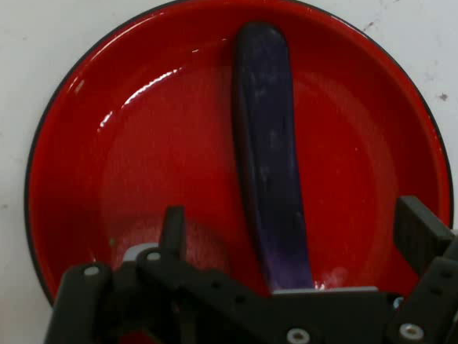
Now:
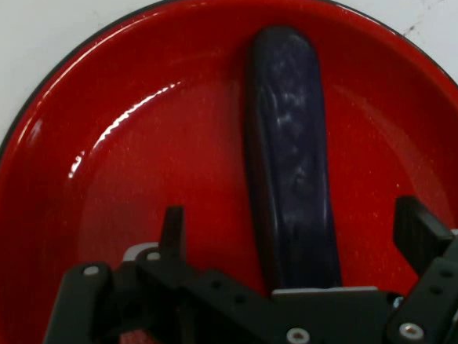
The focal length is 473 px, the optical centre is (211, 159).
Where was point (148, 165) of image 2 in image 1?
[155, 135]
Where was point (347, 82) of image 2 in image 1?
[315, 67]
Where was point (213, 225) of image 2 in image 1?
[207, 181]
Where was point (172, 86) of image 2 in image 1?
[175, 70]
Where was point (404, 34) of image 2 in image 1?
[364, 29]
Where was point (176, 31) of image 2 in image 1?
[177, 27]
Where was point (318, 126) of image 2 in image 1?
[287, 98]
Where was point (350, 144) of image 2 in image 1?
[318, 118]
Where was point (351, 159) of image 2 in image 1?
[319, 129]
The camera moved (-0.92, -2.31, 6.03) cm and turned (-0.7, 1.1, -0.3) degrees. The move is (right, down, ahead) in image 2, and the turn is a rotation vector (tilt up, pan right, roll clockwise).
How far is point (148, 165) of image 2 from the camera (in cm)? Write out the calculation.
Same point in image 1: (155, 135)
Lens distortion: small
Without the rotation = (155, 135) rotated by (0.7, -1.1, 0.3) degrees = (146, 129)
Disparity in y = 129 - 165 = -36 px
Pixels from centre = 129 - 159 = -30 px
Depth = (focal length * move down - pixels from centre * move ahead) / disparity = (473 * (-2.31) - (-30) * 6.03) / (-36) = (-1092.63 - (-180.9)) / (-36) = -911.73 / (-36) = 25.3 cm
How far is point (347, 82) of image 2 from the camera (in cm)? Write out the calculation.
Same point in image 1: (315, 67)
Lens distortion: small
Without the rotation = (315, 67) rotated by (0.7, -1.1, 0.3) degrees = (306, 62)
Disparity in x = 306 - 347 = -41 px
Pixels from centre = 306 - 211 = 95 px
Depth = (focal length * move right - pixels from centre * move ahead) / disparity = (473 * (-0.92) - 95 * 6.03) / (-41) = (-435.16 - 572.85) / (-41) = -1008.01 / (-41) = 24.6 cm
